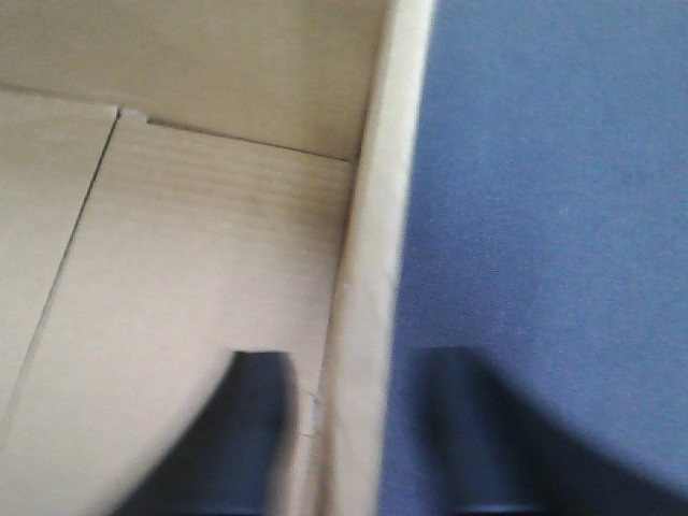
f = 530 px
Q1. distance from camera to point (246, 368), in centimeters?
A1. 10.0 centimeters

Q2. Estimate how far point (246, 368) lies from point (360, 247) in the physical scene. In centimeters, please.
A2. 3.3 centimeters

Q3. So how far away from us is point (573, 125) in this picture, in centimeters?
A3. 38.1 centimeters

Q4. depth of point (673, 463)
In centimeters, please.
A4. 30.6 centimeters

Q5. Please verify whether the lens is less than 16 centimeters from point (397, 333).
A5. no

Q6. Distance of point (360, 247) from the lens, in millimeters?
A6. 90 millimeters

